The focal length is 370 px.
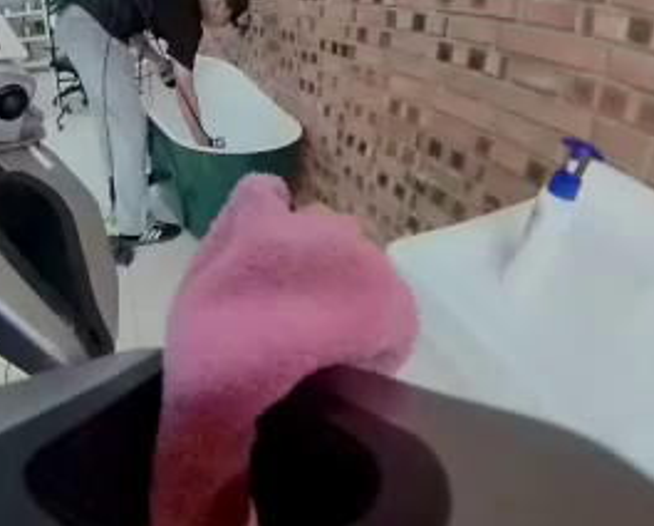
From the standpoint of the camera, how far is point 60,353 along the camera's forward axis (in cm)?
10.7

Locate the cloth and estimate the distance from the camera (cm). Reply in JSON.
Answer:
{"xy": [281, 289], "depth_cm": 8.3}

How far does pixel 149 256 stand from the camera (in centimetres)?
147.8

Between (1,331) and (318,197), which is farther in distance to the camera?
(318,197)

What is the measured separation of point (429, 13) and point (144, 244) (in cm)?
138.9

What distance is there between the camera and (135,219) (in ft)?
4.950

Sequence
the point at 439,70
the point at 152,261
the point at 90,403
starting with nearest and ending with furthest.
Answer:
the point at 90,403 < the point at 439,70 < the point at 152,261

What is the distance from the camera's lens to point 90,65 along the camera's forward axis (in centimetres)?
108.8

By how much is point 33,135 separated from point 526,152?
2.817ft

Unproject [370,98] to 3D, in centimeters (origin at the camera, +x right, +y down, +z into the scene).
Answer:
(15.5, -49.8, 111.9)

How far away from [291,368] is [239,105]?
1.895 metres

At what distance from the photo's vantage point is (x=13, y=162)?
0.124 m

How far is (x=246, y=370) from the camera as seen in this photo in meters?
0.076

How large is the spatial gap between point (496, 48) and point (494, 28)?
0.139 ft

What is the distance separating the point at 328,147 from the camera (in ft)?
4.616

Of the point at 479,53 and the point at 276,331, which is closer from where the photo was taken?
the point at 276,331

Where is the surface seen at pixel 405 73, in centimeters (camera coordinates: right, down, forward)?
(23.7, -50.0, 96.9)

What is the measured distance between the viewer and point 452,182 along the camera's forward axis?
0.963 metres
